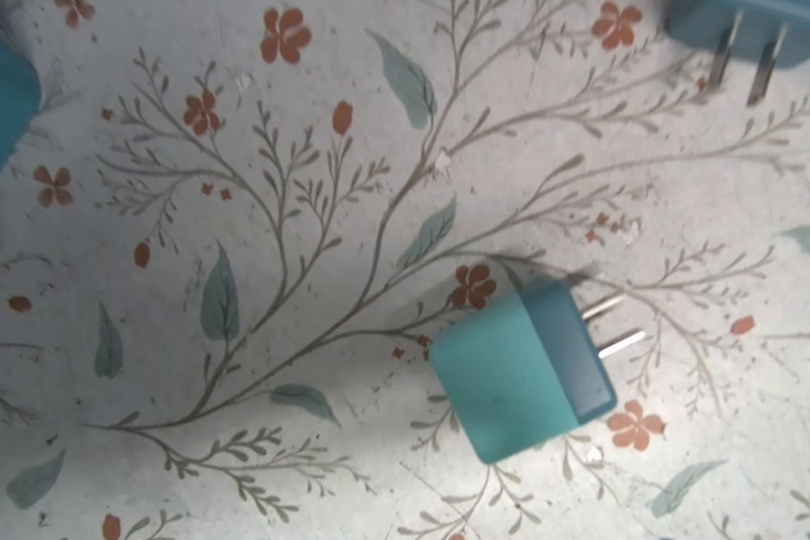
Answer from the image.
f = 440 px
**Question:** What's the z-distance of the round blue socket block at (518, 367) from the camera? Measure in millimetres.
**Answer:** 126 mm

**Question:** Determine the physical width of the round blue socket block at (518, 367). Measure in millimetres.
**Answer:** 44 mm

